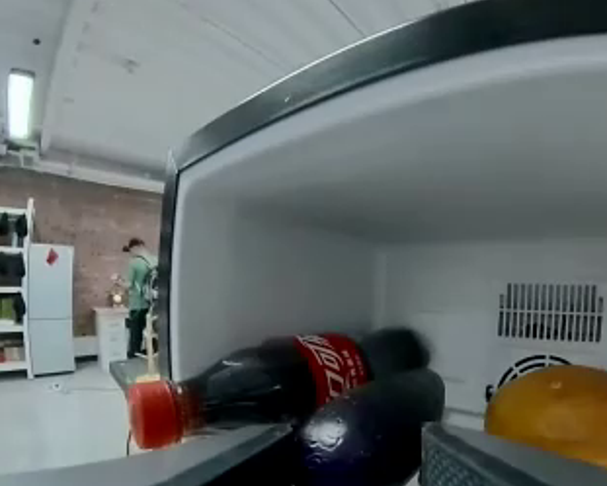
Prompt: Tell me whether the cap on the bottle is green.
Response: No, the bottle's cap is red.

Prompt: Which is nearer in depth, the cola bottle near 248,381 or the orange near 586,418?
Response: Looking at the cola bottle near 248,381 and the orange near 586,418, the camera sits closer to the orange.

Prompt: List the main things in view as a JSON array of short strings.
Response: ["cola bottle", "dark purple eggplant-like object", "round orange object", "open white compartment", "person", "white refrigerator", "shelving unit", "brick wall", "ceiling light"]

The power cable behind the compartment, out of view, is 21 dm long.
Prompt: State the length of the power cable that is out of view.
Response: The power cable is 21 dm long.

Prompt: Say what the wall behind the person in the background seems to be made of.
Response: Reddish-brown brick

